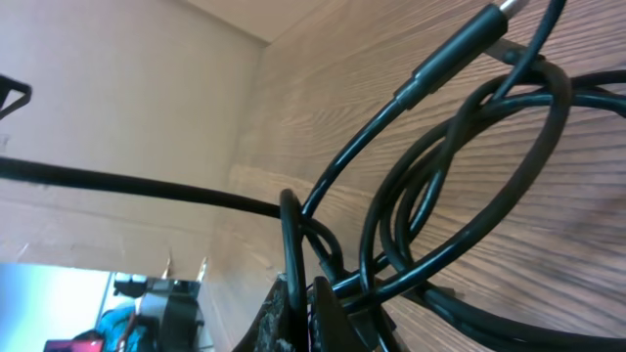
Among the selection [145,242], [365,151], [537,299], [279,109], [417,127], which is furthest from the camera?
[145,242]

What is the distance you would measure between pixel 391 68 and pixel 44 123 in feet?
2.764

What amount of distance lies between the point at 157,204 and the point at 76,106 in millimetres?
320

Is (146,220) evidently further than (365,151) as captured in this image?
Yes

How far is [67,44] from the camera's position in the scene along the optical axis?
0.787 metres

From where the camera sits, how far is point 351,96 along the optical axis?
46.5 centimetres

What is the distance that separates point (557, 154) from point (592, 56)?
7.0 cm

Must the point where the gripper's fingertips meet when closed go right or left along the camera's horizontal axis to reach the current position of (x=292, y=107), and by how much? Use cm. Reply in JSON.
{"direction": "left", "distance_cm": 3.6}

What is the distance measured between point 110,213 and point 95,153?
16.3cm

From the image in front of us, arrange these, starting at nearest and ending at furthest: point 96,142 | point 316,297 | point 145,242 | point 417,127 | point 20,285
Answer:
point 316,297 < point 417,127 < point 96,142 < point 145,242 < point 20,285

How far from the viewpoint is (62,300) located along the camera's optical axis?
2897mm

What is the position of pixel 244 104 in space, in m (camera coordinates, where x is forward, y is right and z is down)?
(0.981, -0.205, -0.217)

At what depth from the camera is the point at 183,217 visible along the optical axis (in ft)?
3.000

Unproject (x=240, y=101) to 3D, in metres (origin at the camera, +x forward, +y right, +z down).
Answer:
(0.976, -0.216, -0.225)

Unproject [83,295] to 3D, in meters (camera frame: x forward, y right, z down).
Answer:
(2.967, -2.140, 1.146)

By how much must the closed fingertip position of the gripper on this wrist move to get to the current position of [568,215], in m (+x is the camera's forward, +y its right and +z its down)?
(0.109, 0.168, -0.008)

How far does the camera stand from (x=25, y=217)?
2.514 feet

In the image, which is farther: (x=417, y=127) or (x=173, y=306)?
(x=173, y=306)

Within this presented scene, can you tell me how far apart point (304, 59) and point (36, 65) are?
0.661 m

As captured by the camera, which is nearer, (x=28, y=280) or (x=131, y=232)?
(x=131, y=232)

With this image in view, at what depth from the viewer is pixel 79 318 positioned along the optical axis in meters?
2.947

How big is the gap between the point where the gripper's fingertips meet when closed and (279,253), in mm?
458

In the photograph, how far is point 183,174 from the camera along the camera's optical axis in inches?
35.84

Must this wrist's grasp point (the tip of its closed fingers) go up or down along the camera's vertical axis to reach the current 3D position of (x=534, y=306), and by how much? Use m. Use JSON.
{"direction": "down", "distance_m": 0.053}

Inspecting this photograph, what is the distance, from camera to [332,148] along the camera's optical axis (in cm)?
47.7

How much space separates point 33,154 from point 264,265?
2.152 feet

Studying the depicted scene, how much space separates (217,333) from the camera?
0.701m
